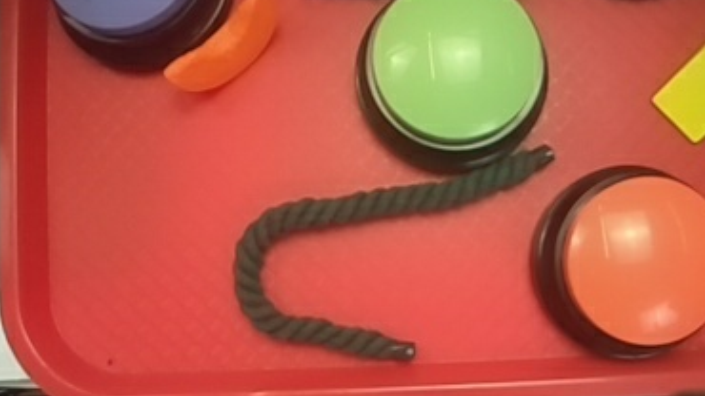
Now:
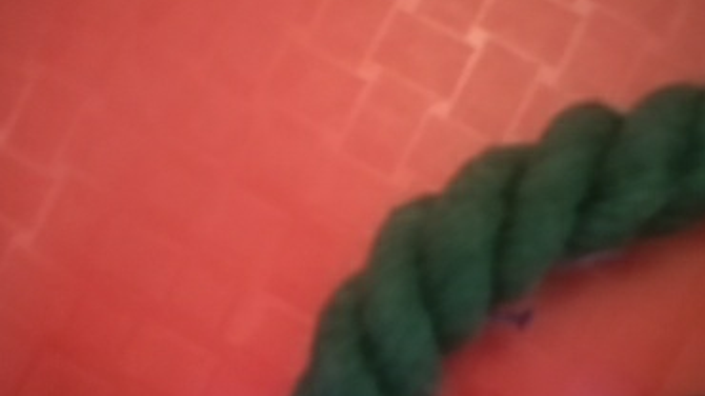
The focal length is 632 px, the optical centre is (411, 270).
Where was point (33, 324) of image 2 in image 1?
[185, 211]
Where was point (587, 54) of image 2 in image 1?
[319, 187]
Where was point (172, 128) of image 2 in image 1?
[228, 177]
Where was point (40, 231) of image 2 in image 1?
[192, 191]
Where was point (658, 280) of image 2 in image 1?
[320, 238]
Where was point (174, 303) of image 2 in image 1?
[218, 215]
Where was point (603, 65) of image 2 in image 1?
[321, 190]
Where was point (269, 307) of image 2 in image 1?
[238, 221]
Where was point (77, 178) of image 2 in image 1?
[203, 182]
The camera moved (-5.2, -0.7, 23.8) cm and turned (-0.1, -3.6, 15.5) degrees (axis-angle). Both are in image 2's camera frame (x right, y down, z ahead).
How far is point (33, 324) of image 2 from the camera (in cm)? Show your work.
Same point in image 1: (185, 211)
Lens distortion: too large to triangulate
Depth ≈ 6.6 cm
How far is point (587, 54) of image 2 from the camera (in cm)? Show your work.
Same point in image 1: (319, 187)
Lens distortion: small
Corrected for the turn = (319, 187) rotated by (0.1, 3.6, -15.5) degrees = (340, 209)
Shift in x = 340 - 587 = -247 px
Pixels from centre = 340 - 411 = -71 px
Depth = (focal length * move right - pixels from centre * move ahead) / shift = (632 * (-5.2) - (-71) * 23.8) / (-247) = (-3286.4 - (-1689.8)) / (-247) = -1596.6 / (-247) = 6.5 cm
